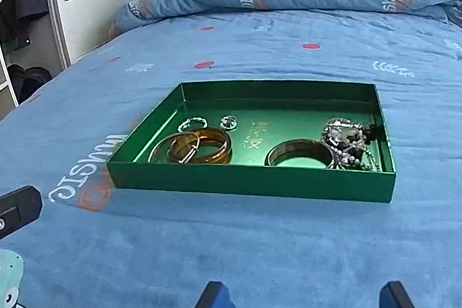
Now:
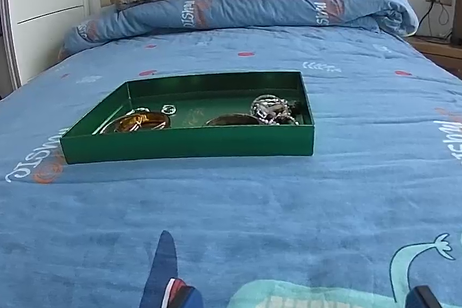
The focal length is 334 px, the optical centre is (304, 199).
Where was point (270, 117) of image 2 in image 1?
[343, 147]
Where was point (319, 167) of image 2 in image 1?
[397, 221]
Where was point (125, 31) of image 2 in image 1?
[180, 9]
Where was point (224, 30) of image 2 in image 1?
[286, 12]
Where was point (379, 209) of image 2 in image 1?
[458, 286]
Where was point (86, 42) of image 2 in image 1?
[138, 20]
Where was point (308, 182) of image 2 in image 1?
[385, 243]
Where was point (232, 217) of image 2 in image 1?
[302, 289]
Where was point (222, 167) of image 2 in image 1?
[290, 213]
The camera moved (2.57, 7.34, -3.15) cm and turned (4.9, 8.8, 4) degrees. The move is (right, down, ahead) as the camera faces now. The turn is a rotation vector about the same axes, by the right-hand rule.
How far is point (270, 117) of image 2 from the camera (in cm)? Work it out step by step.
Match in image 1: (343, 147)
Lens distortion: small
With the camera's turn undone = (343, 147) rotated by (-4.9, -8.8, -4) degrees = (289, 175)
Parallax in y = 175 - 117 = 58 px
Pixels from centre = 175 - 199 = -24 px
Depth = (focal length * move down - pixels from centre * move ahead) / parallax = (334 * 7.34 - (-24) * (-3.15)) / 58 = (2451.56 - 75.6) / 58 = 2375.96 / 58 = 41.0 cm
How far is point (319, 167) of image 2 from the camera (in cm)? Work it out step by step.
Match in image 1: (397, 221)
Lens distortion: small
With the camera's turn undone = (397, 221) rotated by (-4.9, -8.8, -4) degrees = (346, 244)
Parallax in y = 244 - 167 = 77 px
Pixels from centre = 244 - 199 = 45 px
Depth = (focal length * move down - pixels from centre * move ahead) / parallax = (334 * 7.34 - 45 * (-3.15)) / 77 = (2451.56 - (-141.75)) / 77 = 2593.31 / 77 = 33.7 cm
